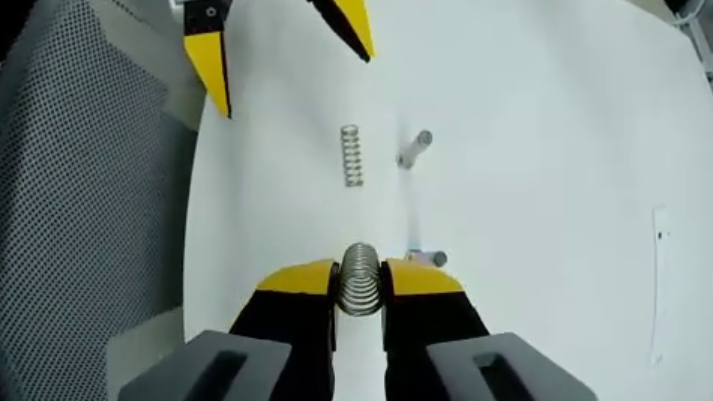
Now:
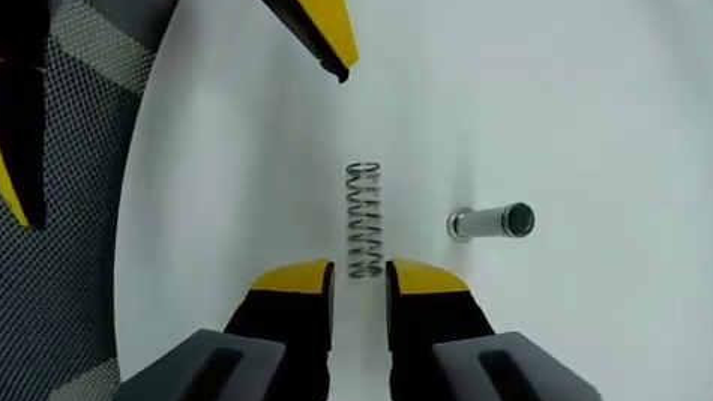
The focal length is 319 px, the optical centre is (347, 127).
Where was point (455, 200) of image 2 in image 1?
[398, 145]
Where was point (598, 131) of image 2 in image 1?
[488, 110]
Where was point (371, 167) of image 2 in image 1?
[352, 129]
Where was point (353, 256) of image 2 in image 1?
[346, 175]
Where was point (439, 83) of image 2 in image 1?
[386, 86]
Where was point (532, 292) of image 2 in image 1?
[450, 197]
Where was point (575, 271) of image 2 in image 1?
[479, 188]
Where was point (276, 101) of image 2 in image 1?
[298, 97]
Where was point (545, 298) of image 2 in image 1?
[460, 202]
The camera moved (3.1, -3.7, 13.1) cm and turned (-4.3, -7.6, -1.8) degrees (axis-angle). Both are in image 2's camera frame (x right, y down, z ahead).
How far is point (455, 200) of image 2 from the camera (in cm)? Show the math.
Match in image 1: (398, 145)
Lens distortion: small
Corrected for the turn = (398, 145) rotated by (4.3, 7.6, 1.8) degrees = (442, 124)
Disparity in y = 124 − 200 = -76 px
Pixels from centre = 124 − 127 = -3 px
Depth = (focal length × move down − pixels from centre × move ahead) ÷ disparity = (319 × (-3.7) − (-3) × 13.1) ÷ (-76) = (-1180.3 − (-39.3)) ÷ (-76) = -1141 ÷ (-76) = 15.0 cm
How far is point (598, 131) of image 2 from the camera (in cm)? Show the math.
Match in image 1: (488, 110)
Lens distortion: too large to triangulate
Estimated depth ≈ 15.3 cm
